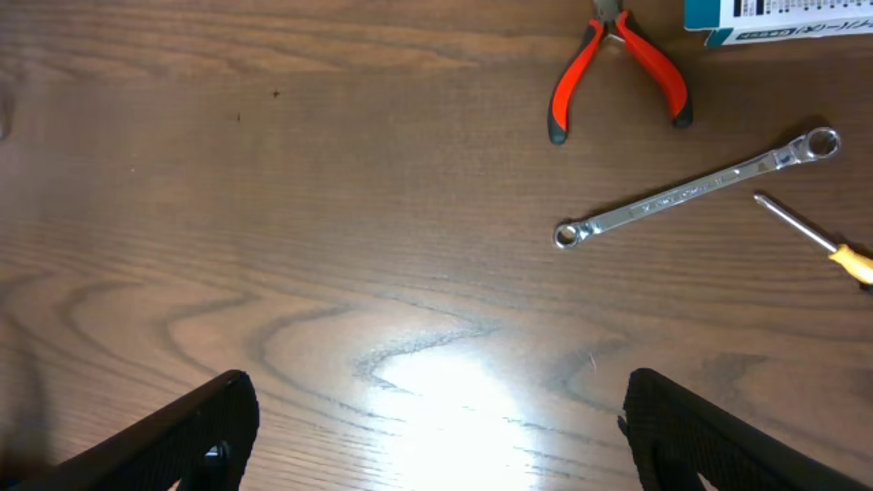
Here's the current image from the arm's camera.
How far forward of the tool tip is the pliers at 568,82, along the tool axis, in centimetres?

22.8 cm

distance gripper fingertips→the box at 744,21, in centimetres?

28.2 cm

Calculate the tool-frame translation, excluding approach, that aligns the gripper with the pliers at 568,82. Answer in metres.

0.085 m to the right / 0.048 m up

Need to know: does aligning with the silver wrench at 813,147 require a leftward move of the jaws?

nope

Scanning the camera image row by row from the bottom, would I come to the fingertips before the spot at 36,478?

nope

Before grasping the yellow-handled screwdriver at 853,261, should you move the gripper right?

yep

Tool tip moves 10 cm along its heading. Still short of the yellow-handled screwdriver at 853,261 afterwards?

yep

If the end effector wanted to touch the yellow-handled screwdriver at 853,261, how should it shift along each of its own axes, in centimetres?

23.7 cm to the right / 4.1 cm down / 15.2 cm forward

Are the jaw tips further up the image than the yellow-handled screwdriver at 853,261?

nope

